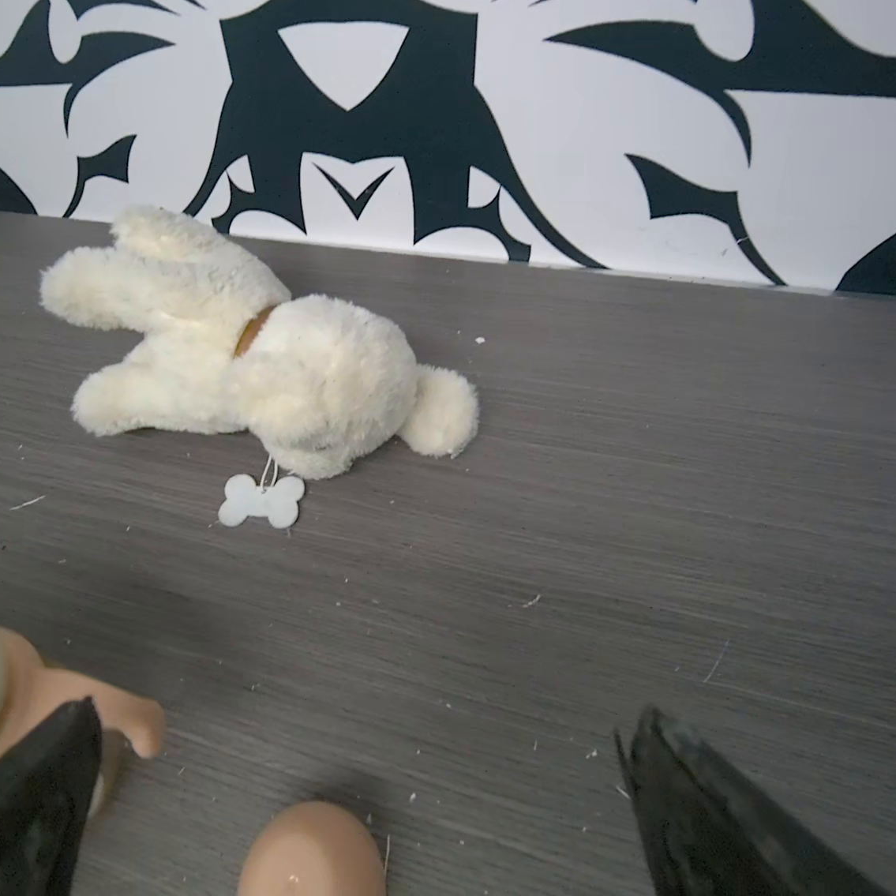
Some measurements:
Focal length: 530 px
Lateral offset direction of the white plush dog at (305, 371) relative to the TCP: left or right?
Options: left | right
left
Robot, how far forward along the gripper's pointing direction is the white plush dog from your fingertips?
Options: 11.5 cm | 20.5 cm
20.5 cm
